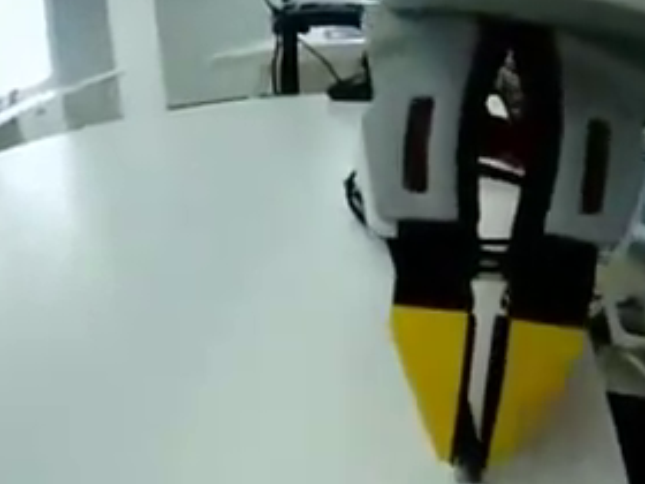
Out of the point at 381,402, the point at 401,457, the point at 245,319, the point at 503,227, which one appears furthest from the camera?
the point at 503,227

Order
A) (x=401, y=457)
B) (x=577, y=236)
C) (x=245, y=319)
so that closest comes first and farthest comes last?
(x=577, y=236) < (x=401, y=457) < (x=245, y=319)

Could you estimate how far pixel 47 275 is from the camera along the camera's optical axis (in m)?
0.312

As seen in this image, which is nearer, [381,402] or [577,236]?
[577,236]

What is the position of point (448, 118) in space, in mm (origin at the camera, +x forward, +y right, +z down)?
(124, 32, -34)

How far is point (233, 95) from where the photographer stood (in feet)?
16.822

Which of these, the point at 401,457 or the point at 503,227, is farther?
the point at 503,227

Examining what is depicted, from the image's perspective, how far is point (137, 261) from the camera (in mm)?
303

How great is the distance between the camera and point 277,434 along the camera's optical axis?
162 millimetres

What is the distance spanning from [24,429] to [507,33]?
241mm

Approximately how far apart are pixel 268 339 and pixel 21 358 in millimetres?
148

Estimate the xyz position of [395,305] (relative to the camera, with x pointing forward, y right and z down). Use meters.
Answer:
(0.126, 0.019, 0.017)

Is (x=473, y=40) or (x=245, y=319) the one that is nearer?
(x=473, y=40)

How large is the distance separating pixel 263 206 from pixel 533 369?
0.262 m

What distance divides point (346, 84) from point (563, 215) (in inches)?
24.50

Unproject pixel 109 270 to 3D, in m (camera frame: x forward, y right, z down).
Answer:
(0.298, -0.141, 0.012)

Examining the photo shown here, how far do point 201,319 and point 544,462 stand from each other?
169 millimetres

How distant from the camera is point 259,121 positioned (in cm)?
62.0

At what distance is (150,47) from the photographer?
14.195 ft

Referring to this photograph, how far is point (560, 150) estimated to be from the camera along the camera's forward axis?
11.4cm

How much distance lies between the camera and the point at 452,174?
0.124 meters

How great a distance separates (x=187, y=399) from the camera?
18.5cm

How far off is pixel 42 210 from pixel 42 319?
24.5cm
